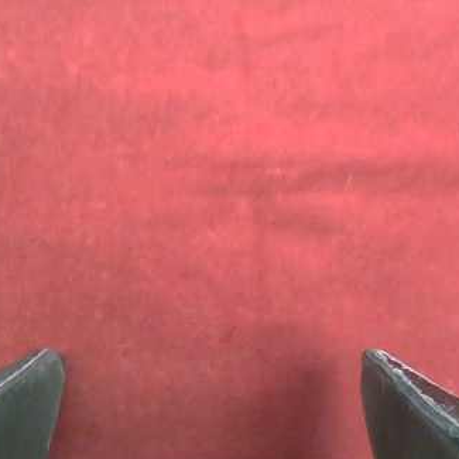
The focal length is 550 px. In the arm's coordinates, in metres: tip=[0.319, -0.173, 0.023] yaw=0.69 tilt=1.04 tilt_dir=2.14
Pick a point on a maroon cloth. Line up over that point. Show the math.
Maroon cloth: pixel (209, 164)
Going straight down, the gripper lands at: (200, 366)
Gap right in the image ≈ 0.002 m
Gap up in the image ≈ 0.062 m
Image right, in the arm's axes = (cos(yaw), sin(yaw)) = (cos(0.69), sin(0.69)) = (0.771, 0.637)
Image up, in the arm's axes = (-sin(yaw), cos(yaw)) = (-0.637, 0.771)
Move = gap right × image right + gap up × image up = 0.002 × (0.771, 0.637) + 0.062 × (-0.637, 0.771) = (-0.038, 0.049) m
Target = tip + move = (0.319, -0.173) + (-0.038, 0.049) = (0.281, -0.124) m
Length of the move = √((-0.038)² + 0.049²) = 0.062 m
Already lined up (within 0.02 m)? 0.062 ≥ 0.02, so no
